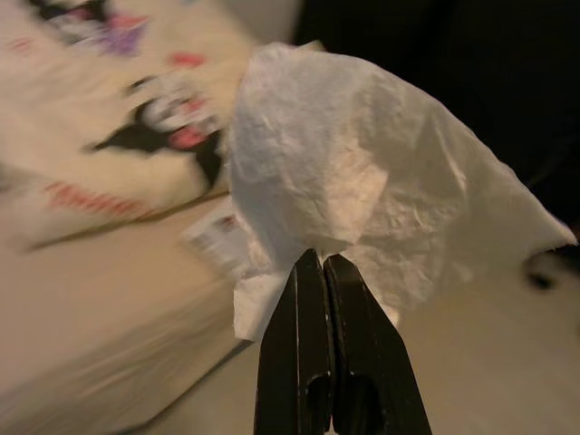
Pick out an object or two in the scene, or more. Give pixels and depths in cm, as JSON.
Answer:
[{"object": "crumpled tissue", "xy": [362, 198], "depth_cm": 11.0}]

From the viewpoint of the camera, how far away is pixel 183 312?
513 millimetres

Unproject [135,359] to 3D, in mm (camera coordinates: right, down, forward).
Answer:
(-201, 189, 481)

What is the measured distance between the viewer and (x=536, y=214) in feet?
0.333

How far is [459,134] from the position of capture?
0.102m

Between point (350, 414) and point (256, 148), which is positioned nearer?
point (350, 414)

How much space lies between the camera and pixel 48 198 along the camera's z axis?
47.2 centimetres

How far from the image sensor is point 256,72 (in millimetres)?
119

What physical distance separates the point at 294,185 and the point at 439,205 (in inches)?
1.79

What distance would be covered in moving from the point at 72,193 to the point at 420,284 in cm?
47.8

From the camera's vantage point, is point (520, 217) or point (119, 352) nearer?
point (520, 217)

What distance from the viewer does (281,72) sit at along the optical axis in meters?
0.115

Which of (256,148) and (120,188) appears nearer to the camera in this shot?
(256,148)

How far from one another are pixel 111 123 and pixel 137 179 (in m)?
0.107

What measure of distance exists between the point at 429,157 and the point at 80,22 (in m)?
0.945

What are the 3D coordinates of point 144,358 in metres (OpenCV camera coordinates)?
(-0.194, 0.193, 0.493)

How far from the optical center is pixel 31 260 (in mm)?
465

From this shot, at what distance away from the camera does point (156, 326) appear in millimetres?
488
